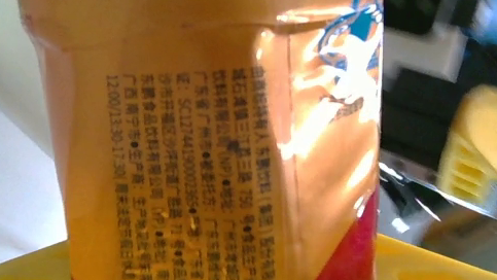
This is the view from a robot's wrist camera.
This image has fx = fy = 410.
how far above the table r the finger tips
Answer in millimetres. 382
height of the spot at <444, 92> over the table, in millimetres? 473
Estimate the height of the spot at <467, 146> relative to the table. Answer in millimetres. 453
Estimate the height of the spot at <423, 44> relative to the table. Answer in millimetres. 484
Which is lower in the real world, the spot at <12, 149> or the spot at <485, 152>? spot at <12, 149>
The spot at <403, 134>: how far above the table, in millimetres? 442
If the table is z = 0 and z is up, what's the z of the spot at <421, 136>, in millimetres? 449
